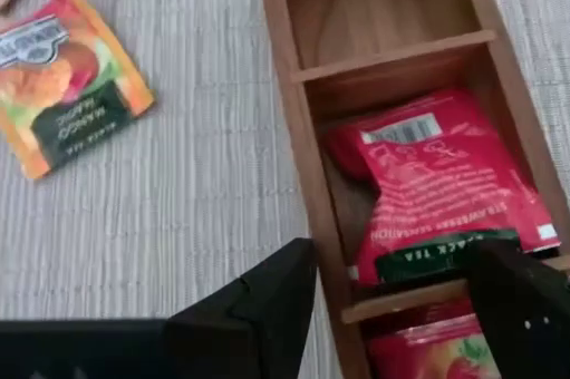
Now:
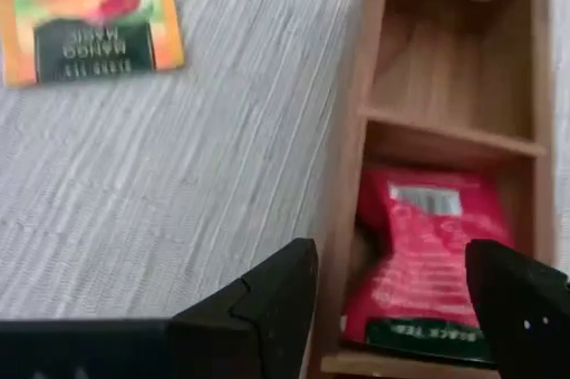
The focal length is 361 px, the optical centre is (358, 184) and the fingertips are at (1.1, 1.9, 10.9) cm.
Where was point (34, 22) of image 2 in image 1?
[28, 122]
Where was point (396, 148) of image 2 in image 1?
[356, 96]
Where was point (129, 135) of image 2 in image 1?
[139, 181]
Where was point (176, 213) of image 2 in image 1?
[202, 231]
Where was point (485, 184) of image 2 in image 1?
[460, 92]
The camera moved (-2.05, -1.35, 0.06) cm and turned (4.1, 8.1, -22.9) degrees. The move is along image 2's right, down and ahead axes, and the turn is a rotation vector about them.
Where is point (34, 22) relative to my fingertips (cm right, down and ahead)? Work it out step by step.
Match in image 1: (28, 122)
Lens distortion: small
Corrected for the turn = (28, 122) rotated by (-4.1, -8.1, 22.9) degrees = (-14, -8)
Parallax in x = -14 - 34 = -48 px
Pixels from centre = -14 - 358 = -372 px
Depth = (focal length * move right - pixels from centre * move ahead) / parallax = (361 * (-2.05) - (-372) * 0.06) / (-48) = (-740.05 - (-22.32)) / (-48) = -717.73 / (-48) = 15.0 cm
Right of the camera ≈ -13.6 cm
Down from the camera ≈ -6.8 cm
From the fingertips = (right, down, depth) - fingertips = (-13.6, -6.8, 15.0) - (1.1, 1.9, 10.9) = (-14.7, -8.7, 4.1) cm
Between the fingers? no
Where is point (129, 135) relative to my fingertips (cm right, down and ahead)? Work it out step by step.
Match in image 1: (139, 181)
Lens distortion: small
Corrected for the turn = (139, 181) rotated by (-4.1, -8.1, 22.9) degrees = (81, 103)
Parallax in x = 81 - 129 = -48 px
Pixels from centre = 81 - 358 = -277 px
Depth = (focal length * move right - pixels from centre * move ahead) / parallax = (361 * (-2.05) - (-277) * 0.06) / (-48) = (-740.05 - (-16.62)) / (-48) = -723.43 / (-48) = 15.1 cm
Right of the camera = (x - centre x) * depth / focal length = (129 - 358) * 15.1 / 361 = -9.6 cm
Down from the camera = (y - centre y) * depth / focal length = (135 - 184) * 15.1 / 361 = -2.0 cm
From the fingertips = (right, down, depth) - fingertips = (-9.6, -2.0, 15.1) - (1.1, 1.9, 10.9) = (-10.7, -3.9, 4.2) cm
Between the fingers? no
